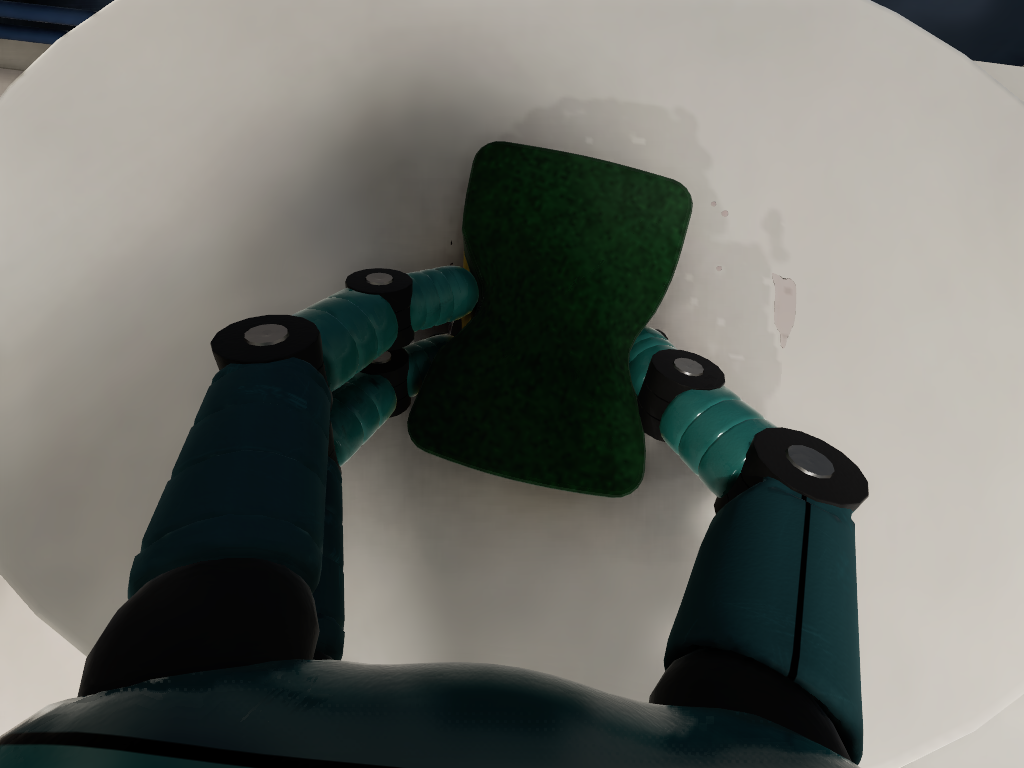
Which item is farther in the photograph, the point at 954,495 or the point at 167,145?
the point at 167,145

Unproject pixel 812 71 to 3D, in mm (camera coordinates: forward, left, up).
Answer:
(159, -118, 122)

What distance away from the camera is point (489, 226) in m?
0.116

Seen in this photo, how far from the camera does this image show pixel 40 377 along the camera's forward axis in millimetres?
146

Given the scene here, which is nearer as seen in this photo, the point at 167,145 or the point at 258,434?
the point at 258,434

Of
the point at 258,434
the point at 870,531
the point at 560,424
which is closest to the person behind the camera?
the point at 258,434

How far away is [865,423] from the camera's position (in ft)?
0.451

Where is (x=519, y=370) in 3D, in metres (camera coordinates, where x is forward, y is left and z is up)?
(0.110, -0.002, 0.004)

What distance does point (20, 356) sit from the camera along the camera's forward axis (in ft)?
0.483

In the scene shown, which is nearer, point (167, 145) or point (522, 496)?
point (522, 496)

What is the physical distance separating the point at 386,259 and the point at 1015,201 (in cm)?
23.2

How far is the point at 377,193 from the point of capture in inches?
6.09

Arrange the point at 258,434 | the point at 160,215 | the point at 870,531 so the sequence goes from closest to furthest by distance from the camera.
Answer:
the point at 258,434
the point at 870,531
the point at 160,215

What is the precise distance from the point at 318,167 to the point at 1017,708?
0.345m

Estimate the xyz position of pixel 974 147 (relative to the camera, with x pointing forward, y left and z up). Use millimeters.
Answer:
(153, -174, 89)

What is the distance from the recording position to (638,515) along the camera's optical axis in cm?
13.4

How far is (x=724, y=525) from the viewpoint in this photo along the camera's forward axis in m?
0.069

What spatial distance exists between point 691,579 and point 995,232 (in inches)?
7.41

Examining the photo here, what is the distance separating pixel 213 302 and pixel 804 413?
213 millimetres

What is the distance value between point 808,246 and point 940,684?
14.6 centimetres

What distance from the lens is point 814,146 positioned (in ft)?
0.505

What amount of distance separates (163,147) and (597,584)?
0.753 feet

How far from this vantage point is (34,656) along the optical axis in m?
0.526
